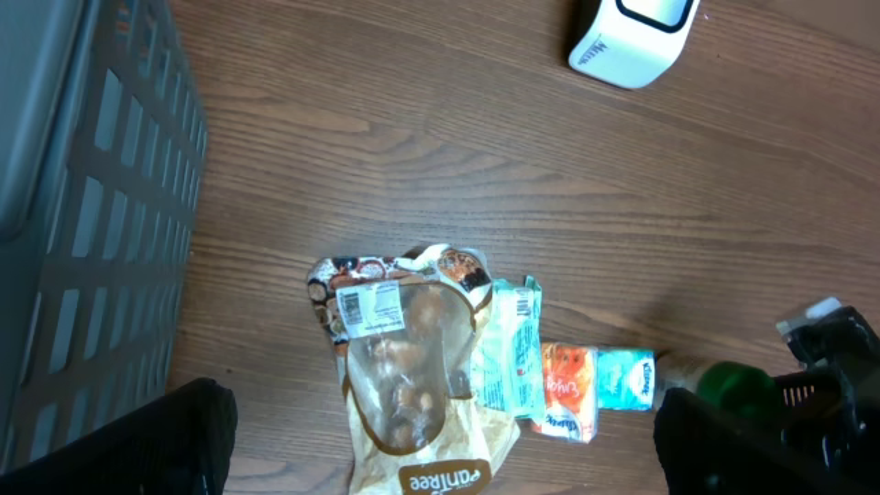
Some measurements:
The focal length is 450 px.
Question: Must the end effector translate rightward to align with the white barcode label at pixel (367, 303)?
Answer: No

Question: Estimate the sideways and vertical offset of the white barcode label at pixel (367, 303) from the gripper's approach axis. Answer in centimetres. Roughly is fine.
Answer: Left: 6 centimetres; down: 11 centimetres

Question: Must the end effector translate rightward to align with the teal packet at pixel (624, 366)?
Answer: Yes

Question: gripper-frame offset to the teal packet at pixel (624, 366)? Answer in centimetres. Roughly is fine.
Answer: Right: 16 centimetres; down: 20 centimetres; forward: 24 centimetres

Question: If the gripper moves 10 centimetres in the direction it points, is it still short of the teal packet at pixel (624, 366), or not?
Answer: Yes

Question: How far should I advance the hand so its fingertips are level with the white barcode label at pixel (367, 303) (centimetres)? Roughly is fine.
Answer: 21 centimetres

